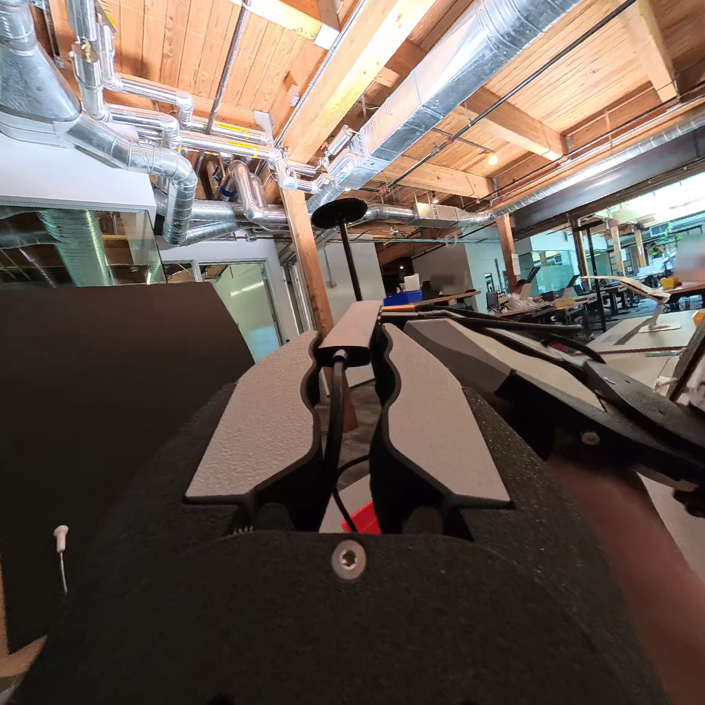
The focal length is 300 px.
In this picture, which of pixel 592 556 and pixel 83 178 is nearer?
pixel 592 556

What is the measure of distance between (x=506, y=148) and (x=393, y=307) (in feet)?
20.135

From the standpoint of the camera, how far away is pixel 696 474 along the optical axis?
0.115m

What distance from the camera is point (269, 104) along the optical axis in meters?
2.937

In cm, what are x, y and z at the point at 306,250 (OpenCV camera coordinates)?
(-49.1, -109.1, 317.7)

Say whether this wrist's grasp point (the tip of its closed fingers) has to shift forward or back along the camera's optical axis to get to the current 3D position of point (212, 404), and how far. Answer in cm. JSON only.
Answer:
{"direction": "back", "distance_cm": 5.9}

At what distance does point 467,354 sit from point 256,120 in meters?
3.839

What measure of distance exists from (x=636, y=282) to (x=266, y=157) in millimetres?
3008

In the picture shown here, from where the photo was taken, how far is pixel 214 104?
225.3cm

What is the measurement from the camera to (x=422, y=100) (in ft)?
7.205

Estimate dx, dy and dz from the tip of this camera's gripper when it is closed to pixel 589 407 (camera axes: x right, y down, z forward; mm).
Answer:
(100, 32, -20)

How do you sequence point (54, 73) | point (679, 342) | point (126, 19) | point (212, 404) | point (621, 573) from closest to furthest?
point (212, 404) < point (621, 573) < point (679, 342) < point (54, 73) < point (126, 19)

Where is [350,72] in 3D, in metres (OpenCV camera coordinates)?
(-0.015, -2.011, 2.127)

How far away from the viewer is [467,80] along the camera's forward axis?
6.728 feet

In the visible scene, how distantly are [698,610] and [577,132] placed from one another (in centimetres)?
676.1

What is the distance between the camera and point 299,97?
2609 mm

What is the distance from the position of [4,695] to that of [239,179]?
3556 mm

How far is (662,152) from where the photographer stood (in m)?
4.261

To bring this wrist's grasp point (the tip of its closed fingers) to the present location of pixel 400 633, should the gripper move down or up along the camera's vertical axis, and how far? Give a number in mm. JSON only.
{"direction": "down", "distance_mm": 48}

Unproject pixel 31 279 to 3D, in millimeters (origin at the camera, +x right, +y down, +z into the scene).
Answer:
(-5105, -1166, 4708)

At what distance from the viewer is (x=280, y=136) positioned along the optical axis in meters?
2.878

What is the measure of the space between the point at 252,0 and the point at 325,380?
11.721 feet

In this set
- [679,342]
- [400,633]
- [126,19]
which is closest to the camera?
[400,633]

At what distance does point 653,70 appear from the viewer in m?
3.124

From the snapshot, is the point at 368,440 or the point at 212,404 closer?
the point at 212,404

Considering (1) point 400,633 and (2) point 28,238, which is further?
(2) point 28,238

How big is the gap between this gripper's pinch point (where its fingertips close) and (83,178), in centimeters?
304.4
